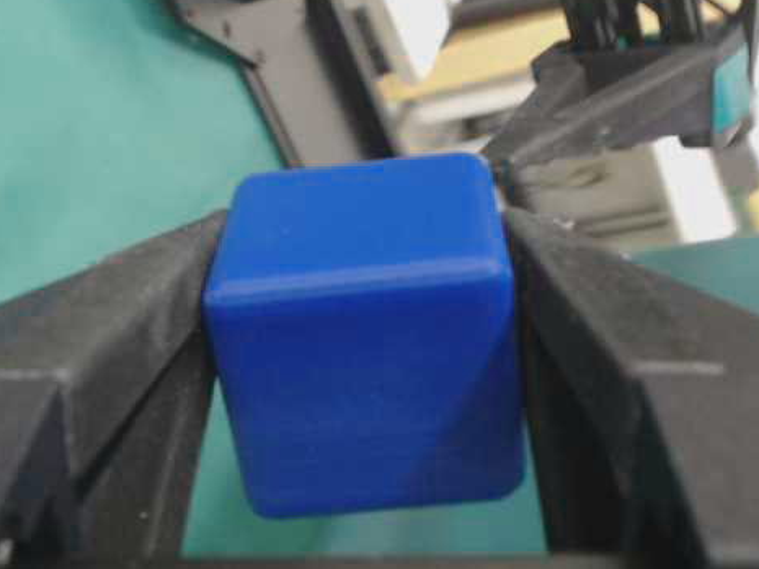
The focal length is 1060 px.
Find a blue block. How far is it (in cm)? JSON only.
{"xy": [359, 304], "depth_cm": 13.0}
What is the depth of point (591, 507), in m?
0.114
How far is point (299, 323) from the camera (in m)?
0.131
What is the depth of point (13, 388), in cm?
8.8
